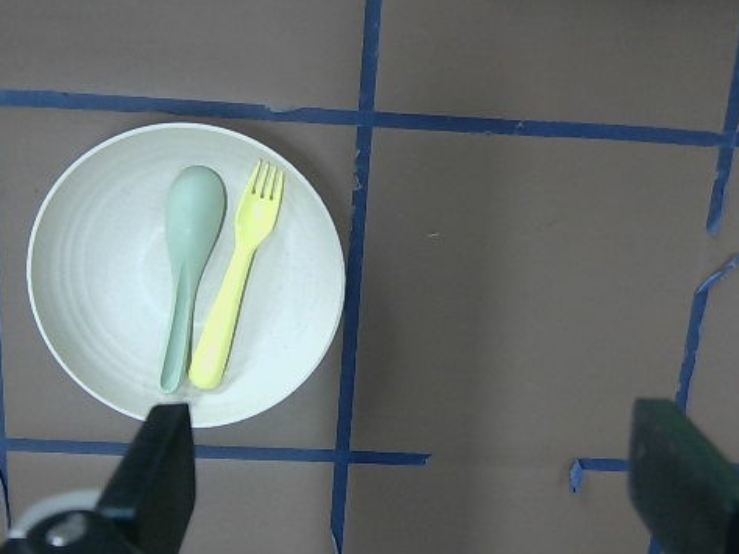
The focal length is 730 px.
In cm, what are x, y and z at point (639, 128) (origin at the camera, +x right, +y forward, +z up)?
(17.6, 47.5, 9.7)

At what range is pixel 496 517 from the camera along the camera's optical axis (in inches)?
21.49

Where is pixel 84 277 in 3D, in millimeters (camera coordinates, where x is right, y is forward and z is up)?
(-186, 475, 0)

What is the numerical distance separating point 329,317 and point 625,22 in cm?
26.7

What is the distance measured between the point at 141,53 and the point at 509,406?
0.342 m

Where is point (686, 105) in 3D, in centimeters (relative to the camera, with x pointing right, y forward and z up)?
(20.6, 47.2, 11.2)

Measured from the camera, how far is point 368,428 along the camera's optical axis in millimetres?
522

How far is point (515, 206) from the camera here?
0.484m

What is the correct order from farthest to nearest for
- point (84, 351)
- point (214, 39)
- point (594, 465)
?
point (594, 465) > point (84, 351) > point (214, 39)

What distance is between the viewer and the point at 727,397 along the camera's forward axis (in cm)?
53.1

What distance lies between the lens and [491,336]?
50.8 centimetres

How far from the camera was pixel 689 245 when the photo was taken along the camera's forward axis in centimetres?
49.8

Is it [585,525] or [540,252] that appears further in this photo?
[585,525]

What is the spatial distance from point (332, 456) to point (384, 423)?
44mm

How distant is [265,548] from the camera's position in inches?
21.37

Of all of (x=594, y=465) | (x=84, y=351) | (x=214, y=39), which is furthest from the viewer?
(x=594, y=465)

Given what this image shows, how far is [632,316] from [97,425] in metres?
0.380

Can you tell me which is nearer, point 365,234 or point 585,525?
point 365,234

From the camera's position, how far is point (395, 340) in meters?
0.506

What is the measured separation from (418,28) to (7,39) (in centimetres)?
25.4

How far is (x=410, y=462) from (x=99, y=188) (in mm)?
285

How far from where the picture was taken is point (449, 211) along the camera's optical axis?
0.483 meters
